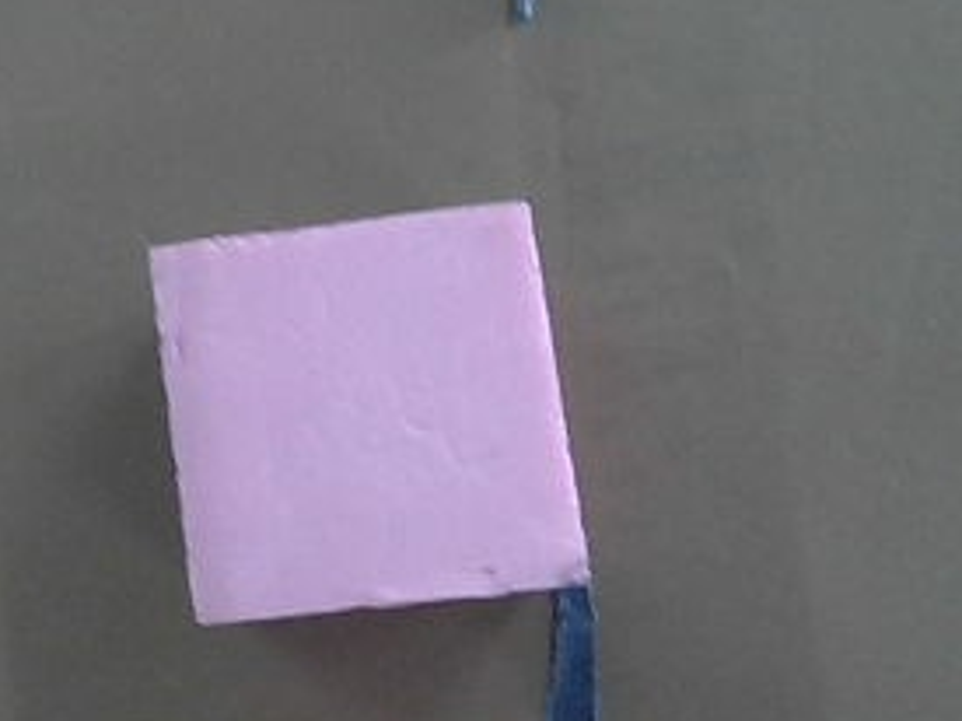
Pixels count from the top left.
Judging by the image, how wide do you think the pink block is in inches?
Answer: 2.6 inches
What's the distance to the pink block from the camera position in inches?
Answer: Approximately 10.8 inches.
